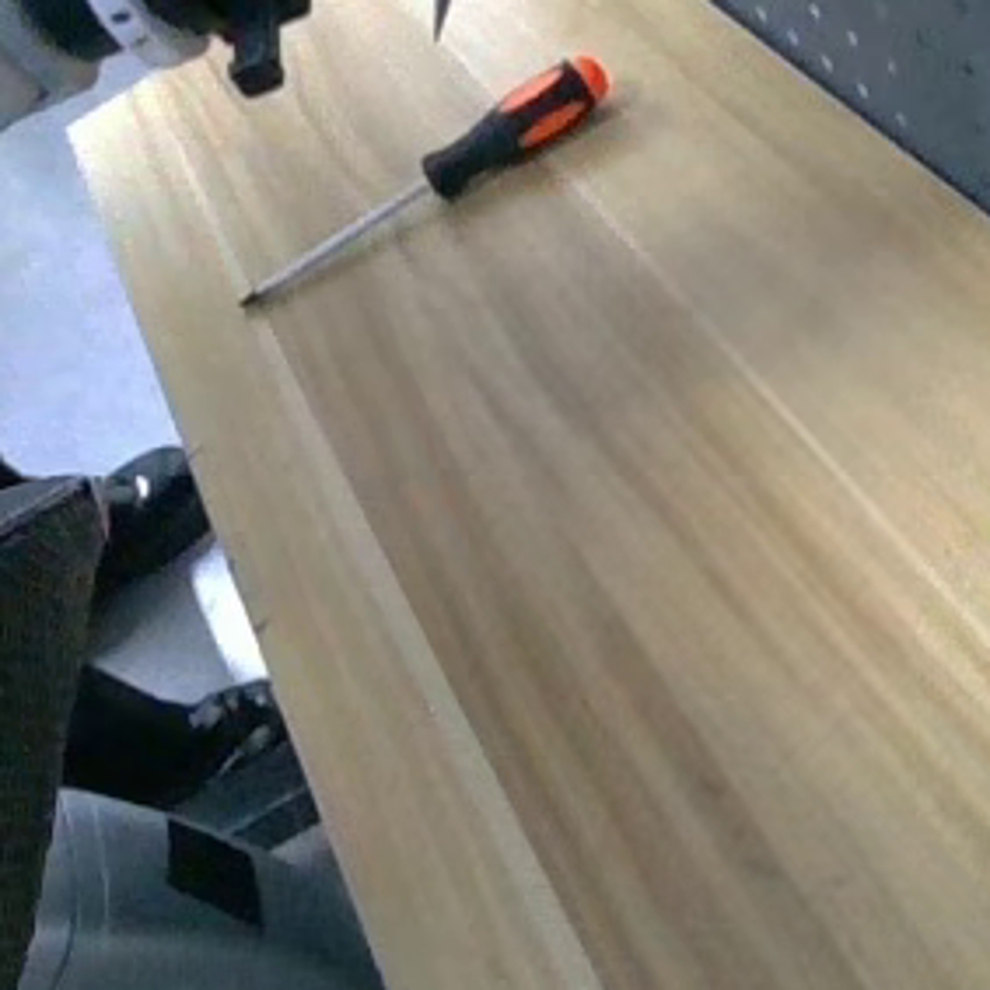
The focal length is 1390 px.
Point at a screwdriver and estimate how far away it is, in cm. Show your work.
Pixel: (550, 106)
Endpoints: (241, 298), (603, 72)
Span in the image = √((603 - 241)² + (298 - 72)²) = 427 px
True span ≈ 18.2 cm
Depth = focal length · true span / span in the image = 1390 · 18.2 / 427 = 59.2 cm
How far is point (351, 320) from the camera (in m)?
0.57
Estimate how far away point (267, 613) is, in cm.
49.1
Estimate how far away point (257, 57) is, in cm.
39.6
